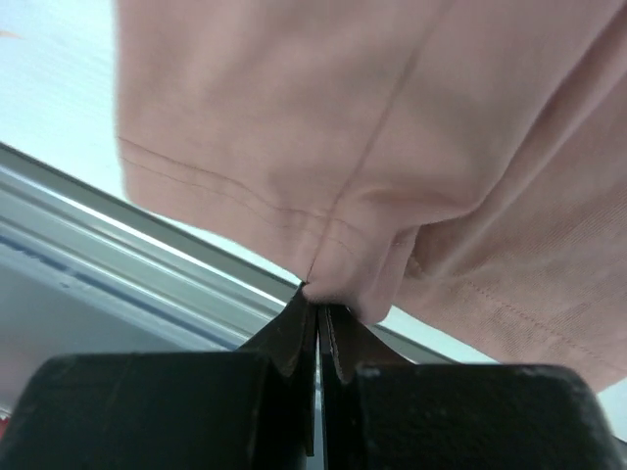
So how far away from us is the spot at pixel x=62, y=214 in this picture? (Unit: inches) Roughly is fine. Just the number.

7

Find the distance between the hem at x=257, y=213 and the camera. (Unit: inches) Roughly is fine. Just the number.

6

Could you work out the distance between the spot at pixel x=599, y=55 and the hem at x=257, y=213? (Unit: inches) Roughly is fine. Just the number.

4

